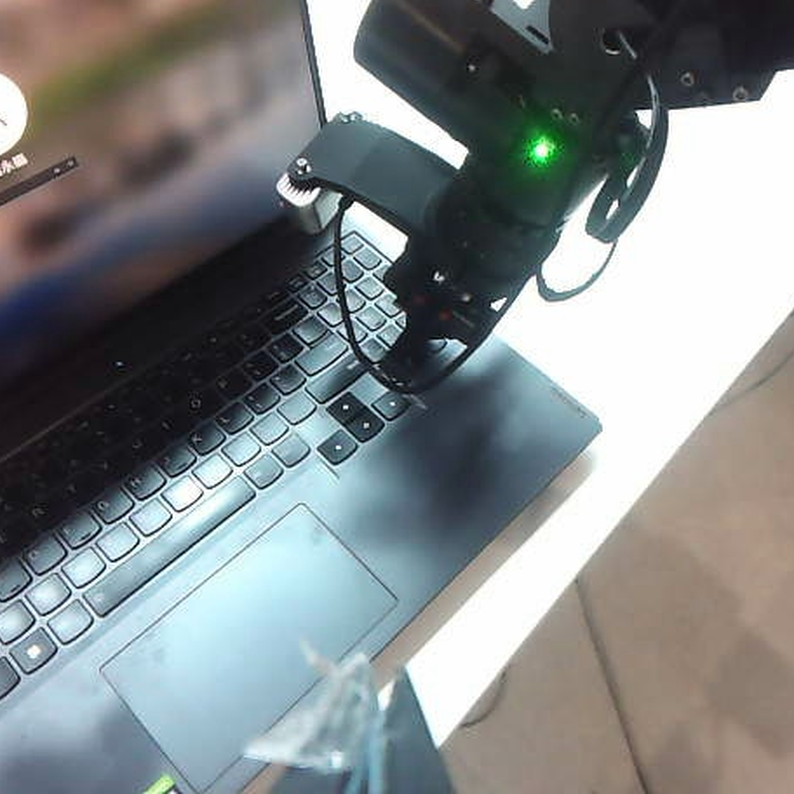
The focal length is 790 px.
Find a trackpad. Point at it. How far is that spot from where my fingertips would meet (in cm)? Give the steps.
Where the fingertips would meet: pixel (376, 695), depth ≈ 9.5 cm
Trackpad: pixel (241, 639), depth ≈ 38.1 cm
Ahead = object depth - fingertip depth = 38.1 - 9.5 = 28.6 cm
Right of the fingertips ≈ -9.3 cm
Down from the fingertips ≈ 8.8 cm
Distance = sqrt(ahead^2 + right^2 + down^2) = sqrt(28.6^2 + (-9.3)^2 + 8.8^2) = 31.3 cm
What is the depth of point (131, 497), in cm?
41.6
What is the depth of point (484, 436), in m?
0.454
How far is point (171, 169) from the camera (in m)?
0.424
